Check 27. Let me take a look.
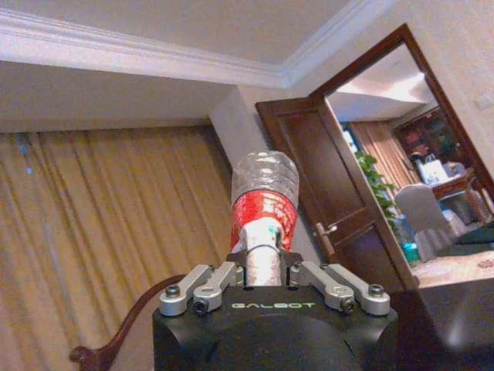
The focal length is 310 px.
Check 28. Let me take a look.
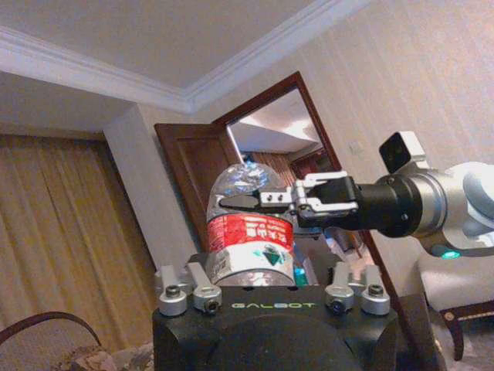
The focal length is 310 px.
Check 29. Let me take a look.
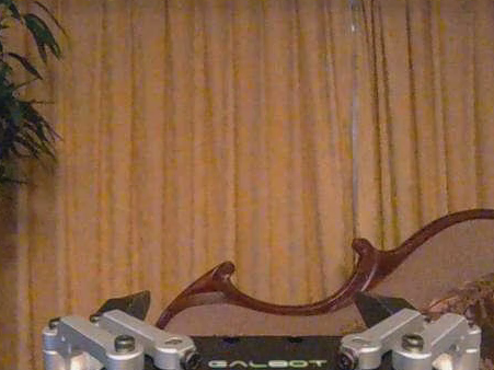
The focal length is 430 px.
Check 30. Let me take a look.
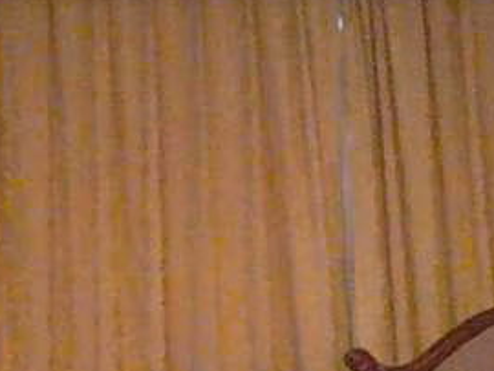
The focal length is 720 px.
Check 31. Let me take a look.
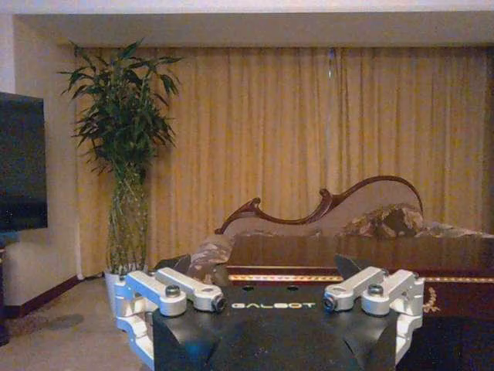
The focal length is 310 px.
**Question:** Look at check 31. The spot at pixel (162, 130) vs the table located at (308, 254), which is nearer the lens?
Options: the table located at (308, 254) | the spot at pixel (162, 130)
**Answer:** the table located at (308, 254)

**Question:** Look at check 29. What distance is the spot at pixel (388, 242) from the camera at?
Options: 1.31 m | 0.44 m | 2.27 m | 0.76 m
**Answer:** 2.27 m

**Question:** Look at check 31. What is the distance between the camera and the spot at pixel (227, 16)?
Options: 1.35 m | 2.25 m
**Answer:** 2.25 m

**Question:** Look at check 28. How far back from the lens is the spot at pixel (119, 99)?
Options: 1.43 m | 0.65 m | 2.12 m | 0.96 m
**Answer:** 2.12 m

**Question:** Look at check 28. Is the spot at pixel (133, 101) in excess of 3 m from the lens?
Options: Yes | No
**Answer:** No

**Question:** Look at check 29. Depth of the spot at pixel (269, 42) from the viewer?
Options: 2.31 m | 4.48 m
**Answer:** 2.31 m

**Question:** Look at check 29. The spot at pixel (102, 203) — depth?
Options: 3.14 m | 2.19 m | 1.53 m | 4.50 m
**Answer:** 2.19 m

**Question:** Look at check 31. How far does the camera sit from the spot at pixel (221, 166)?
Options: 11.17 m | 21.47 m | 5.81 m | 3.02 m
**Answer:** 3.02 m

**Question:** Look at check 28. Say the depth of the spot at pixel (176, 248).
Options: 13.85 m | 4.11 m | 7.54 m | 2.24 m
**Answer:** 2.24 m

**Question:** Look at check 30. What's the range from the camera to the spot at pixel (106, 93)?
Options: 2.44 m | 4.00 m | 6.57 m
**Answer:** 2.44 m

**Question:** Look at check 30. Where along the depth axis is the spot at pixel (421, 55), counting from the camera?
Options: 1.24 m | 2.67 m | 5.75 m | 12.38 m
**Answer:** 2.67 m

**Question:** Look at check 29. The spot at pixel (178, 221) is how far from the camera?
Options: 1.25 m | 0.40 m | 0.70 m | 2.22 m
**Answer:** 2.22 m

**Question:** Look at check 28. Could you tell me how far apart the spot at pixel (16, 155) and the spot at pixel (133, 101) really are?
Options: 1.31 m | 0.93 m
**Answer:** 0.93 m

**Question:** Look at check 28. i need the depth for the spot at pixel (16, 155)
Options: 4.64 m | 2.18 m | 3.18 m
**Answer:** 2.18 m

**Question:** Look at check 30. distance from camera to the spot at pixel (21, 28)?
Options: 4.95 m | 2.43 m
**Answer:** 2.43 m

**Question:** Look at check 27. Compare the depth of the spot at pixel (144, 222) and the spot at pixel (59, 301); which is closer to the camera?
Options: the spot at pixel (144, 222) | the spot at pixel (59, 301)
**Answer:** the spot at pixel (59, 301)

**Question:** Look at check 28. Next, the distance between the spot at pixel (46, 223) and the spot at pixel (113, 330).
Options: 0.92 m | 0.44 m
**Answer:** 0.92 m

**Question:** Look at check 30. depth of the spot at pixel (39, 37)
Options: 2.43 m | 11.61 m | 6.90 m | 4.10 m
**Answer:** 2.43 m

